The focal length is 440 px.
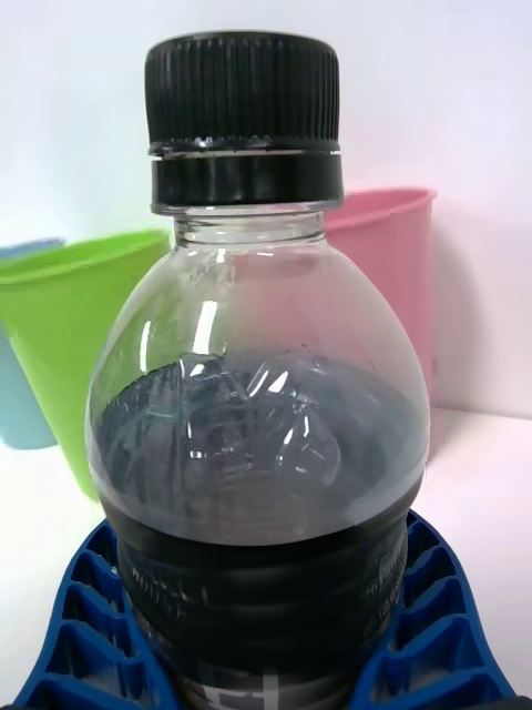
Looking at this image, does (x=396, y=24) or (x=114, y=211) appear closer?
(x=396, y=24)

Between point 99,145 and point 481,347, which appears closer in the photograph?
point 481,347

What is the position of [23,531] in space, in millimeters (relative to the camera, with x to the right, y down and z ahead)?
(-220, 160, 399)

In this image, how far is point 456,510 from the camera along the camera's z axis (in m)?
0.332

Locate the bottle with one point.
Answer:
(261, 443)

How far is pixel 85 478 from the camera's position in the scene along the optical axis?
396 millimetres

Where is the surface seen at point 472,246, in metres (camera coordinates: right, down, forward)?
(0.179, -0.095, 0.367)

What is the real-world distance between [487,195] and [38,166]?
0.556 metres

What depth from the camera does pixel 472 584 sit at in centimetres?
27.6

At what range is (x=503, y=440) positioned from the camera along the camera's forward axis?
39.3 cm

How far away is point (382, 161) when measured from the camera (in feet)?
1.224

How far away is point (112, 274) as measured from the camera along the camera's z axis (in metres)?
0.317

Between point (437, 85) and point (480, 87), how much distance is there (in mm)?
31

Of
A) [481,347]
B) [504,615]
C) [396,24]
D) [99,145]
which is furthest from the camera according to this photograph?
[99,145]

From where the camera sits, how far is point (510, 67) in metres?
0.306

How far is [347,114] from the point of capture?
0.371 metres

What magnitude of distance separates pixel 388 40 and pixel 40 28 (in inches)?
15.78

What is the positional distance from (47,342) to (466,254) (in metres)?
0.349
